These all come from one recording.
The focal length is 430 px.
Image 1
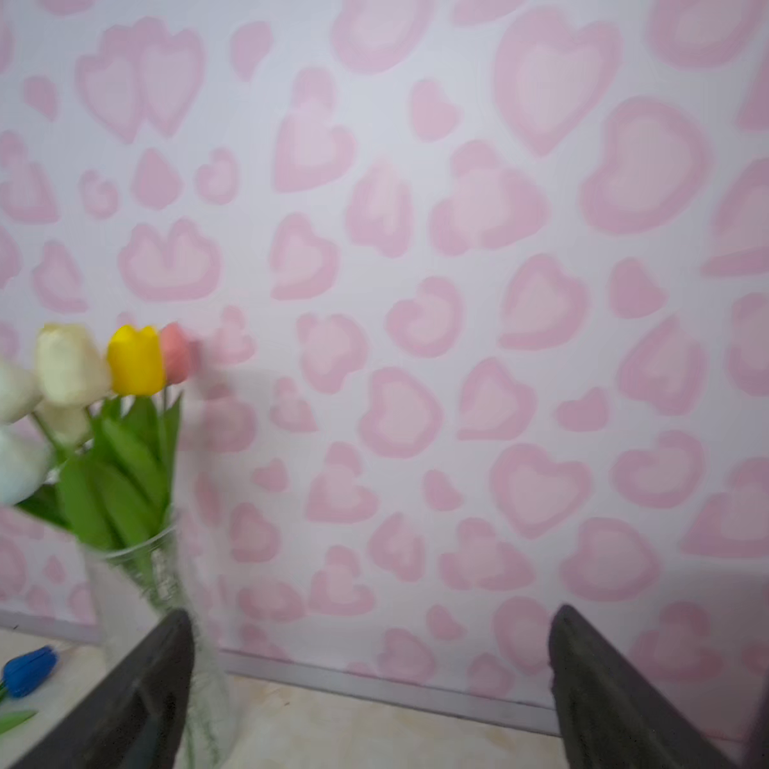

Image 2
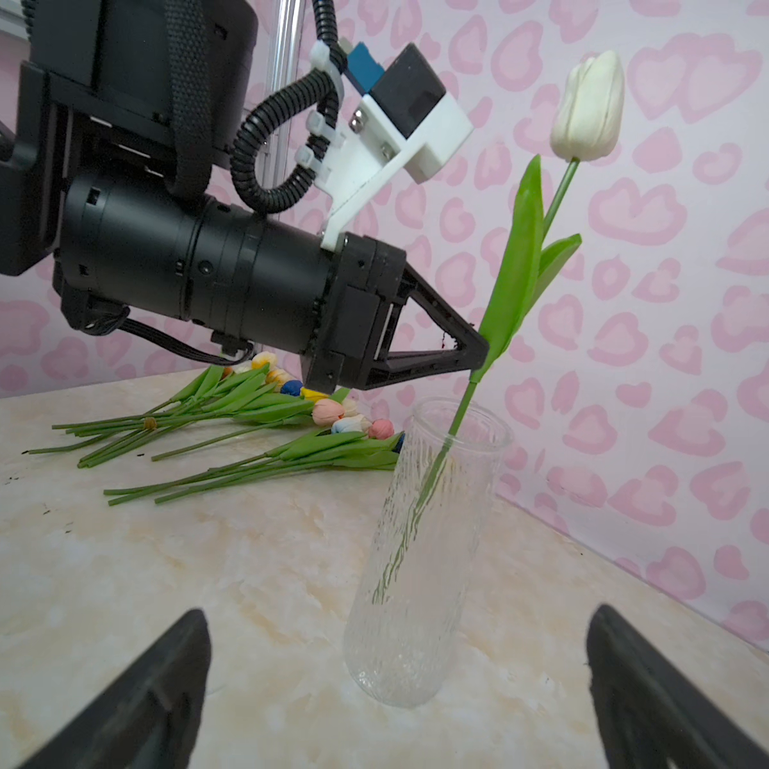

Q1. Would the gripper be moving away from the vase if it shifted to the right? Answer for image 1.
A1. yes

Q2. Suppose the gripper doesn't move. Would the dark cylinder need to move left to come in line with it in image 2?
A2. no

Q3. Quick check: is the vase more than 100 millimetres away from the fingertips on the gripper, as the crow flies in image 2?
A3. yes

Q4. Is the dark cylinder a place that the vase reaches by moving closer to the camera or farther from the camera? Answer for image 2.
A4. closer

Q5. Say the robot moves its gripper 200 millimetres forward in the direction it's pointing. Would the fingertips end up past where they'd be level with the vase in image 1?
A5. yes

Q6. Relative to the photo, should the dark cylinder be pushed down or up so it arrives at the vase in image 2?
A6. down

